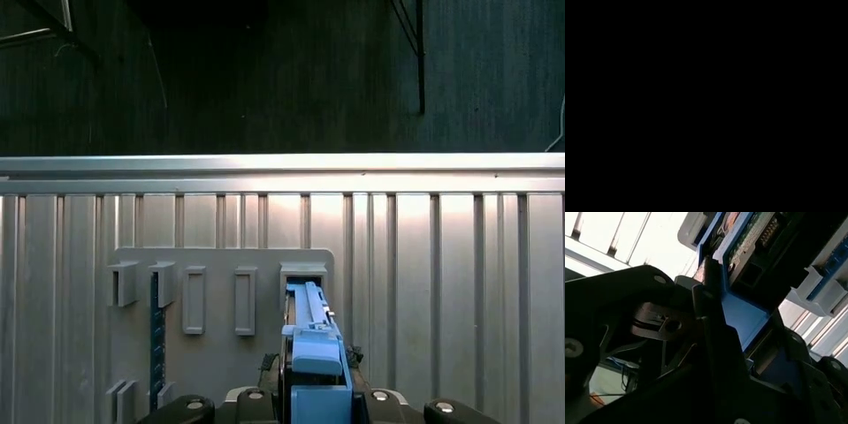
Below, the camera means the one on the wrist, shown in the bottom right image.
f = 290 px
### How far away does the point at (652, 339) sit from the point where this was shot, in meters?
0.108 m

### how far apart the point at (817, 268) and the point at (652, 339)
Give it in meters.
0.256 m

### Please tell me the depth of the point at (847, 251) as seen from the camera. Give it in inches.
11.3 in

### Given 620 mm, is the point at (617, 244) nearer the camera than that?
yes

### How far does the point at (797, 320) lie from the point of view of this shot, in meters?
0.365 m

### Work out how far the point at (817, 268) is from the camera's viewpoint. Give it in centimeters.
31.2 cm

